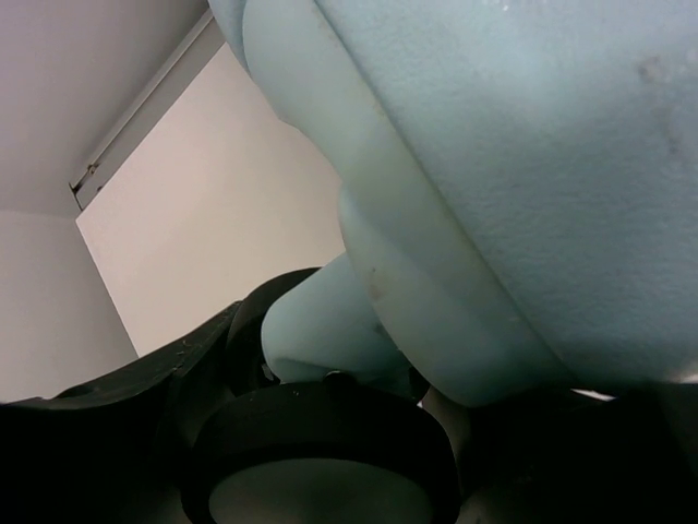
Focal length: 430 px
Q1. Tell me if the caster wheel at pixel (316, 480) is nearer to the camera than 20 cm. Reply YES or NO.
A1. YES

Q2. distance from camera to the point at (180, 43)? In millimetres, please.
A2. approximately 360 mm

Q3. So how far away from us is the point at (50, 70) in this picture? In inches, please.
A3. approximately 13.6 in

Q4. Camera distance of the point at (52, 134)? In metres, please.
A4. approximately 0.393 m

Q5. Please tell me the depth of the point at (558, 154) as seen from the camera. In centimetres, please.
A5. approximately 5.0 cm

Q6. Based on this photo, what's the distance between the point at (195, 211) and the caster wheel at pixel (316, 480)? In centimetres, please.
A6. approximately 30.7 cm

